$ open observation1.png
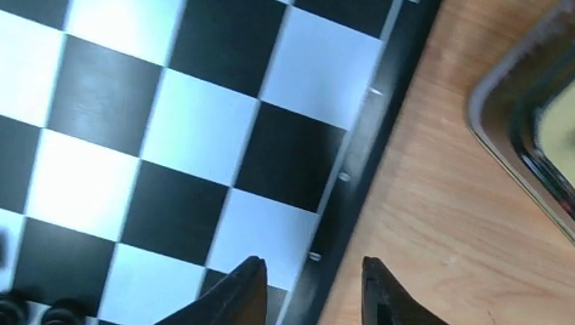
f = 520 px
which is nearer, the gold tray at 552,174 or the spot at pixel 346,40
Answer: the gold tray at 552,174
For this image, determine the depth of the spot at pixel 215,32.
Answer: about 172 mm
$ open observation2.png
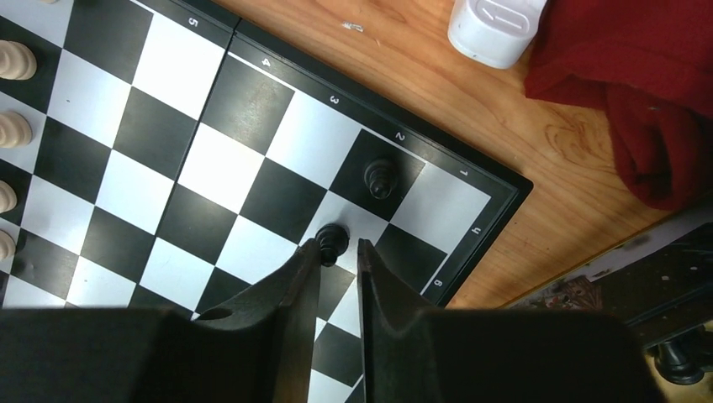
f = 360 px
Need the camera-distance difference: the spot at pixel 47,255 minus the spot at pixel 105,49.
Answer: about 34 mm
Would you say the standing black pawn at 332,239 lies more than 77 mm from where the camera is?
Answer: yes
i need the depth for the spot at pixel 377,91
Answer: about 164 mm
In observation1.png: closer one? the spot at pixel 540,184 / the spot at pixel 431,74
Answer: the spot at pixel 540,184
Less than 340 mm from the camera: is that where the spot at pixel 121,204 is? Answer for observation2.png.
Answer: yes
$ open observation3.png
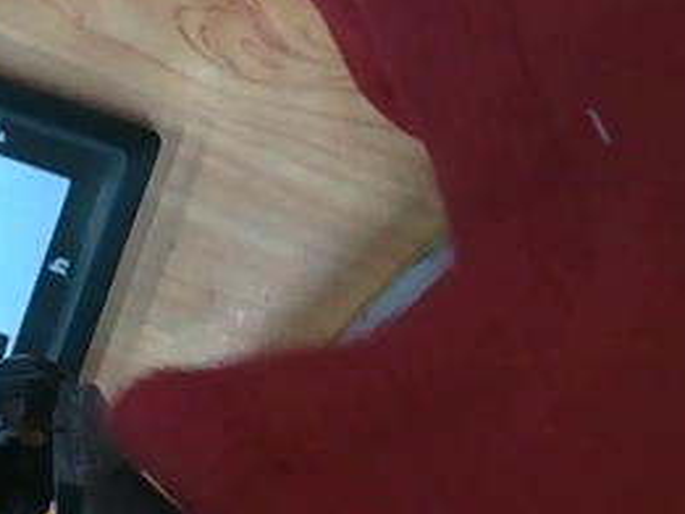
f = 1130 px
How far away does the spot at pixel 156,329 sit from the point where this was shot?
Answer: about 237 mm
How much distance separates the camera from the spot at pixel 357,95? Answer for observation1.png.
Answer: about 177 mm
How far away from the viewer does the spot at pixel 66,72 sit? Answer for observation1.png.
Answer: about 174 mm
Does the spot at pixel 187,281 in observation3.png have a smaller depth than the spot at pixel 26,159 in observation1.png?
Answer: no
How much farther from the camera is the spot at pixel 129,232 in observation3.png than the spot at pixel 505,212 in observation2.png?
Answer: 57 mm
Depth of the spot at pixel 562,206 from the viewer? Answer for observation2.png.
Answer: about 175 mm
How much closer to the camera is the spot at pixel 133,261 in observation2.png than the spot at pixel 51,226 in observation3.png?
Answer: 30 mm
